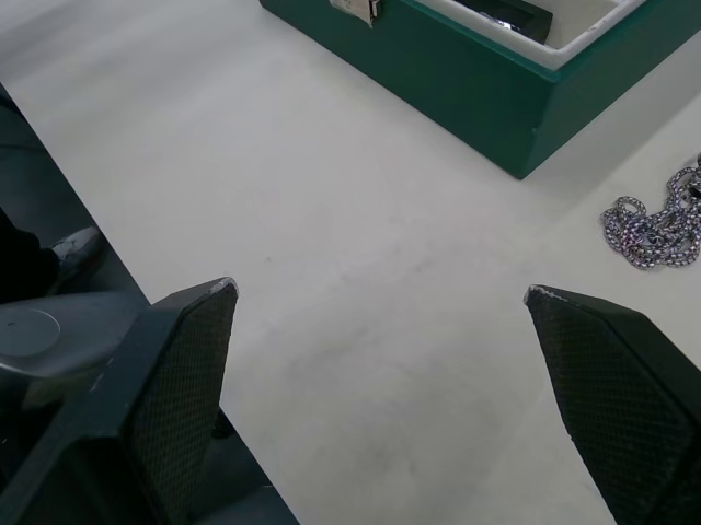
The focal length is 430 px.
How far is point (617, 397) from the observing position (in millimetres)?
71

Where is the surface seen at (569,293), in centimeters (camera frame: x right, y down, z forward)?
(4.8, 0.7, 9.3)

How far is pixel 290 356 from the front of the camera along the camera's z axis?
0.171m

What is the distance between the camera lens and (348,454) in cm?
15.1

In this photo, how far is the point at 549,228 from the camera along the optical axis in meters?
0.181

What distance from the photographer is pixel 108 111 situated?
25.9 cm

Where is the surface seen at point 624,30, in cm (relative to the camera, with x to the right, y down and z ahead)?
(10.4, -8.7, 16.0)

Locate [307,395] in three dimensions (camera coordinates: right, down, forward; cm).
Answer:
(-1.7, 5.2, 16.3)

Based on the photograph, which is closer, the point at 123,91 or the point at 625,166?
the point at 625,166

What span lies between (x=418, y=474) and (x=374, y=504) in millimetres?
18

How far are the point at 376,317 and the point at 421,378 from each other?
0.030m

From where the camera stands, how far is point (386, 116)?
8.78 inches

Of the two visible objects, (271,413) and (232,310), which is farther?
(271,413)

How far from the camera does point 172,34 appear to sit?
0.935 feet

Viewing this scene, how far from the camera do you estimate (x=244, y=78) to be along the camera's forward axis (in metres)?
0.252

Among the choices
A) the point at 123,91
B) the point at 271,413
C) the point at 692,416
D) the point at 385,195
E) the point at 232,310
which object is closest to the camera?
the point at 692,416

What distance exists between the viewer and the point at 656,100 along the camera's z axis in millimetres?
207

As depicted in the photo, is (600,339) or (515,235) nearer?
(600,339)

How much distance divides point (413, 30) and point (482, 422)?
0.569ft

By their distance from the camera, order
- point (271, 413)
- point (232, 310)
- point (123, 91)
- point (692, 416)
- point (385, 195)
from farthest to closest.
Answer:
point (123, 91) → point (385, 195) → point (271, 413) → point (232, 310) → point (692, 416)

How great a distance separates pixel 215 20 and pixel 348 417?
27.0cm

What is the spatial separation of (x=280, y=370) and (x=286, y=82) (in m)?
0.164

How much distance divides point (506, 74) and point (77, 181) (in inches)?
8.90
